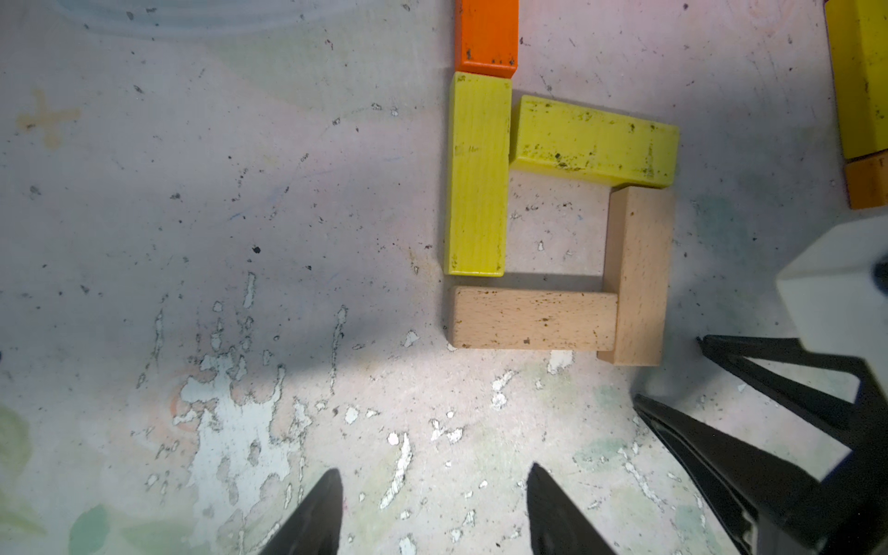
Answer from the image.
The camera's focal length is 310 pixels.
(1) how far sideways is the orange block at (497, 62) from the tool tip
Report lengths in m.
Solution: 0.030 m right
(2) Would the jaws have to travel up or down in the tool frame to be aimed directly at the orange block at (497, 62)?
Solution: Up
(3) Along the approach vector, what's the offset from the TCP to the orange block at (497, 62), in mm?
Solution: About 115 mm
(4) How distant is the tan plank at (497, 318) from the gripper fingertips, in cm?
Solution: About 7.9 cm
